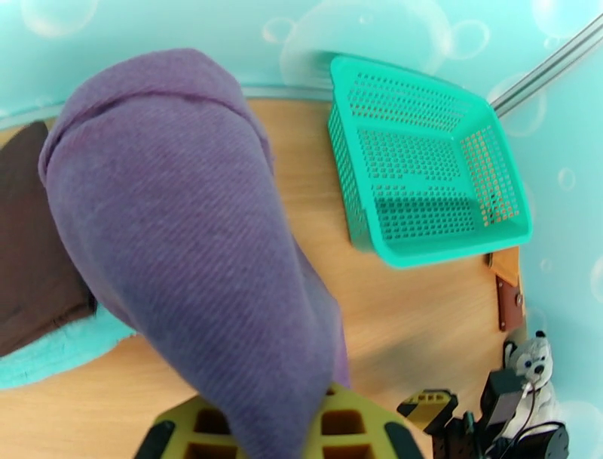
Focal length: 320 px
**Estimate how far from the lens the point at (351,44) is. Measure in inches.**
around 15.3in

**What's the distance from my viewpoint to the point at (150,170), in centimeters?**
around 6.1cm

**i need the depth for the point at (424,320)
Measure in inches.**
around 15.9in

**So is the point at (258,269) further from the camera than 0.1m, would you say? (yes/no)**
no

